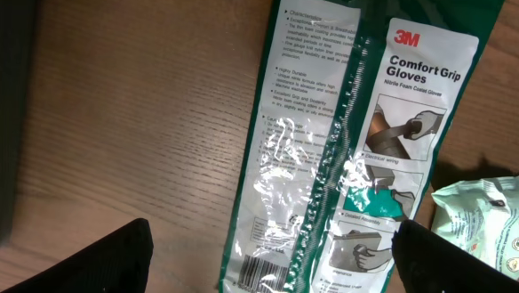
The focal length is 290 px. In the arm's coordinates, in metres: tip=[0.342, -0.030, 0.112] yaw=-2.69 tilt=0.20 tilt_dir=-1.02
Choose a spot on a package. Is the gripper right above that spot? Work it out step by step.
Package: pixel (378, 35)
Spot straight below the gripper: (272, 142)
Gap right in the picture ≈ 0.064 m
Gap up in the picture ≈ 0.071 m
Picture right, in the arm's axes = (cos(yaw), sin(yaw)) = (cos(-2.69), sin(-2.69)) = (-0.900, -0.436)
Picture up, in the arm's axes = (-sin(yaw), cos(yaw)) = (0.436, -0.900)
Move = gap right × picture right + gap up × picture up = 0.064 × (-0.900, -0.436) + 0.071 × (0.436, -0.900) = (-0.027, -0.092) m
Target = tip + move = (0.342, -0.030) + (-0.027, -0.092) = (0.315, -0.122) m
Length of the move = √((-0.027)² + (-0.092)²) = 0.096 m
Lined up (within 0.02 m)? 0.096 ≥ 0.02, so no
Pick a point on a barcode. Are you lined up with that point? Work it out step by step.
Barcode: pixel (261, 275)
Spot straight below the gripper: (272, 142)
Gap right in the picture ≈ -0.007 m
Gap up in the picture ≈ -0.110 m
Picture right, in the arm's axes = (cos(yaw), sin(yaw)) = (cos(-2.69), sin(-2.69)) = (-0.900, -0.436)
Picture up, in the arm's axes = (-sin(yaw), cos(yaw)) = (0.436, -0.900)
Move = gap right × picture right + gap up × picture up = -0.007 × (-0.900, -0.436) + (-0.110) × (0.436, -0.900) = (-0.042, 0.102) m
Target = tip + move = (0.342, -0.030) + (-0.042, 0.102) = (0.300, 0.072) m
Length of the move = √((-0.042)² + 0.102²) = 0.110 m
Lined up (within 0.02 m)? 0.110 ≥ 0.02, so no
